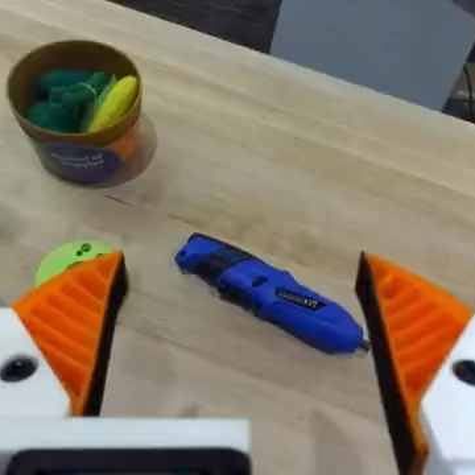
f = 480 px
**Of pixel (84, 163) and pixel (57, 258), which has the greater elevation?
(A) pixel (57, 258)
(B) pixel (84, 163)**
(B)

